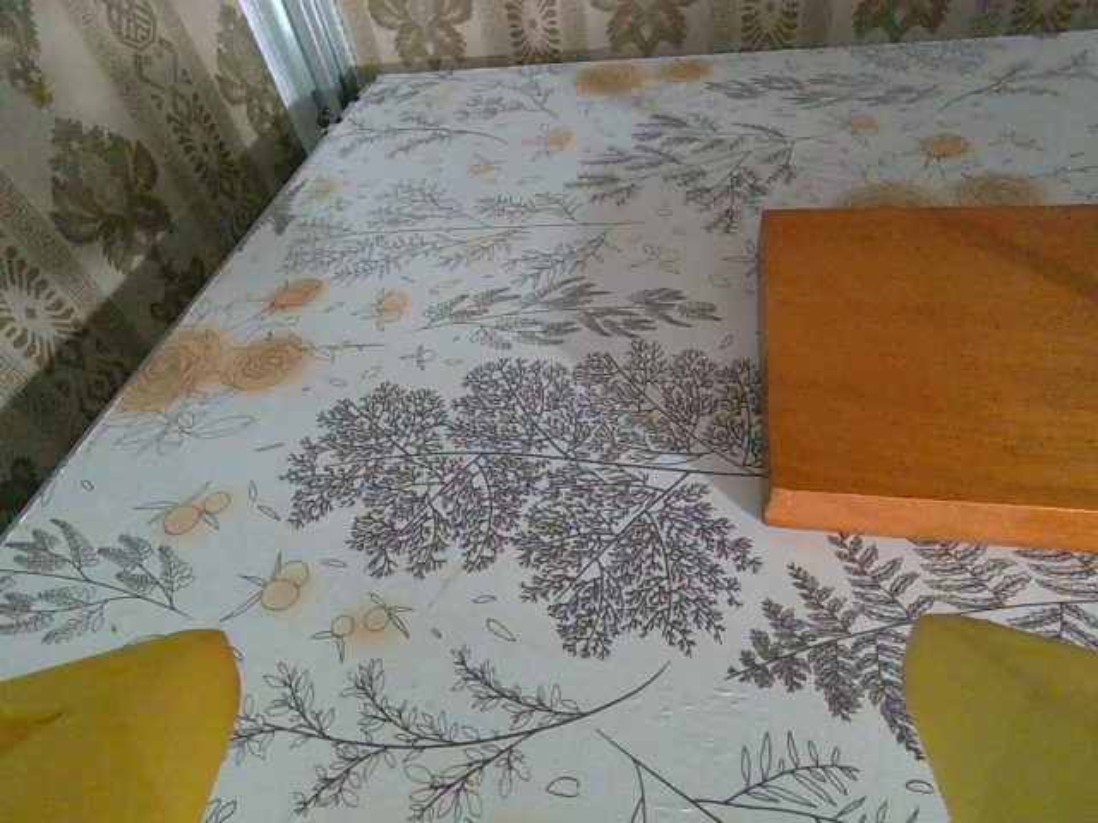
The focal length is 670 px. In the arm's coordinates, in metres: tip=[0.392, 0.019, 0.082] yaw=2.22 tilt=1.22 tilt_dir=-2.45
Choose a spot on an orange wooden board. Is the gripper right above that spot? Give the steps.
Orange wooden board: pixel (935, 360)
Where the gripper would land: (605, 788)
Offset right in the image ≈ 0.098 m
Offset up in the image ≈ 0.095 m
Image right, in the arm's axes = (cos(yaw), sin(yaw)) = (cos(2.22), sin(2.22)) = (-0.605, 0.797)
Image up, in the arm's axes = (-sin(yaw), cos(yaw)) = (-0.797, -0.605)
Move = offset right × image right + offset up × image up = 0.098 × (-0.605, 0.797) + 0.095 × (-0.797, -0.605) = (-0.135, 0.021) m
Goal = tip + move = (0.392, 0.019) + (-0.135, 0.021) = (0.257, 0.040) m
Length of the move = √((-0.135)² + 0.021²) = 0.137 m
Lined up (within 0.02 m)? 0.137 ≥ 0.02, so no
